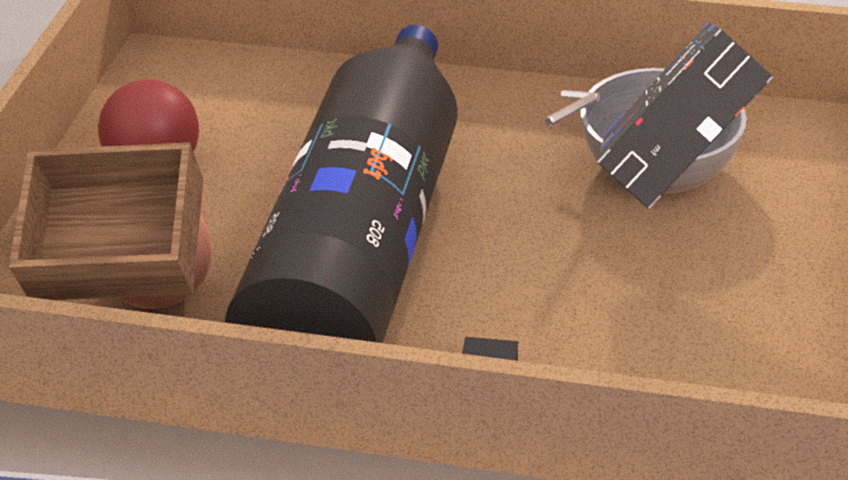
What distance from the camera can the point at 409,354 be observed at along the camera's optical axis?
832 mm

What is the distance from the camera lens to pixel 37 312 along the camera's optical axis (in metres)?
0.864

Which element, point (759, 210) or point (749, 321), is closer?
point (749, 321)

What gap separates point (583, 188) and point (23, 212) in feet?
1.214

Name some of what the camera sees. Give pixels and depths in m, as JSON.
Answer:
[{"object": "tray", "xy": [108, 222], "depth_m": 0.927}, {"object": "box", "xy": [681, 114], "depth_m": 0.823}]

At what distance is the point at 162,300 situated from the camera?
0.943 meters

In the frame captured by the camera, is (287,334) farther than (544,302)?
No

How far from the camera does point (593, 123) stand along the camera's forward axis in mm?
1067

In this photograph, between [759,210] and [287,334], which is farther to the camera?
[759,210]

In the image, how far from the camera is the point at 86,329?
86.4 centimetres

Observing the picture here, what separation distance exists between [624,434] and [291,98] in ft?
1.400

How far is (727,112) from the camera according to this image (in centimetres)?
82.0

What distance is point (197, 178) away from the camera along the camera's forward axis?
925mm

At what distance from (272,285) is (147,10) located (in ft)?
1.361

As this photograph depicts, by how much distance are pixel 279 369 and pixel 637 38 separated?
419 millimetres

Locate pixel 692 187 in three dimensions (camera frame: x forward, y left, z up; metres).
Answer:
(1.030, -0.174, 0.034)

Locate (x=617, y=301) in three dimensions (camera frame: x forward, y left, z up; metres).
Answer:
(0.969, -0.118, -0.038)

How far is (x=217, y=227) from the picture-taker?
103.3 cm
